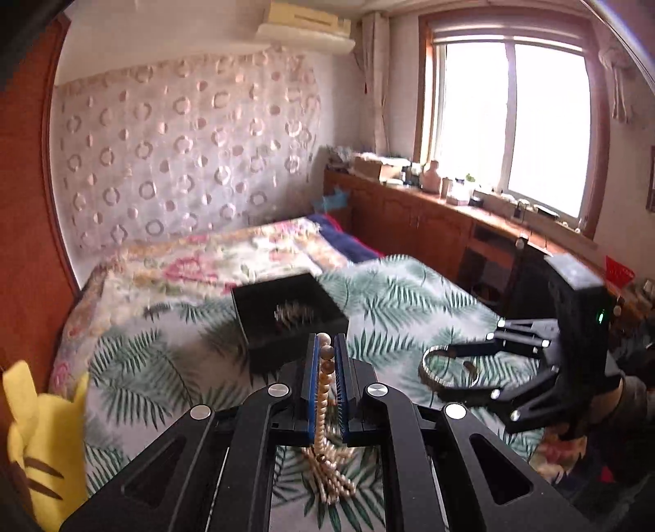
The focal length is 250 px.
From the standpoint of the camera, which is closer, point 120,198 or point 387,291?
point 387,291

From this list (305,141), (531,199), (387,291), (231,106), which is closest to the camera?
(387,291)

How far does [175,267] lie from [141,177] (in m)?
1.080

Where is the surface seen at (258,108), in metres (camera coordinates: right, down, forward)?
(-0.557, -1.383, 1.648)

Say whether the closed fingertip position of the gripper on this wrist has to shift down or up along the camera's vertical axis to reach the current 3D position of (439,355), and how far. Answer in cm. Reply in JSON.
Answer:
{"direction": "down", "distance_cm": 4.2}

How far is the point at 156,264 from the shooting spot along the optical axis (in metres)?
1.050

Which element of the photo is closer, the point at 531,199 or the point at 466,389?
the point at 466,389

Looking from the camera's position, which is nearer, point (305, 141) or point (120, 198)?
point (120, 198)

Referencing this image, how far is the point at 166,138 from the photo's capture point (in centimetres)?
139.4

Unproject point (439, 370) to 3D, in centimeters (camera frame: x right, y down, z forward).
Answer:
(15.3, 12.5, 30.4)

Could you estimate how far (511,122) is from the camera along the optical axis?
1.105 metres

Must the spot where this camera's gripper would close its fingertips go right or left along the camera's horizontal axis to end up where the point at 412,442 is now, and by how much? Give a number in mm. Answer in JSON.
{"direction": "right", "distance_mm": 23}

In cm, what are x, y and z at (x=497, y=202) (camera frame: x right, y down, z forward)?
(111.8, -49.8, 132.3)

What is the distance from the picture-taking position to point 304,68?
1.621m

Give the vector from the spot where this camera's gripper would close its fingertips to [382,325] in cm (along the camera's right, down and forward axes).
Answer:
(8.7, 3.8, 25.1)

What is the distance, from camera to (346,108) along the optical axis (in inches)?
79.48

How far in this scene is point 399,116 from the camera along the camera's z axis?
1.817 metres

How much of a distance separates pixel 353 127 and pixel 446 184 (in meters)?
1.213

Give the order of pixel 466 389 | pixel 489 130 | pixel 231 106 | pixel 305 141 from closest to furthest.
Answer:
1. pixel 466 389
2. pixel 489 130
3. pixel 231 106
4. pixel 305 141

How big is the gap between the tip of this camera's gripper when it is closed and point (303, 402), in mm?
56

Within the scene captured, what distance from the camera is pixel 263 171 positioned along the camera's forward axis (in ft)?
6.431

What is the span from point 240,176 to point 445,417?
7.111 feet

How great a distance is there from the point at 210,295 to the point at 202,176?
133.9cm

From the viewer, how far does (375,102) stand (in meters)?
1.787

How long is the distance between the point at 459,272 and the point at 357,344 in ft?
4.155

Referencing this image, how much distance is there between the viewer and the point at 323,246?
1307 millimetres

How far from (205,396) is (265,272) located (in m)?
0.825
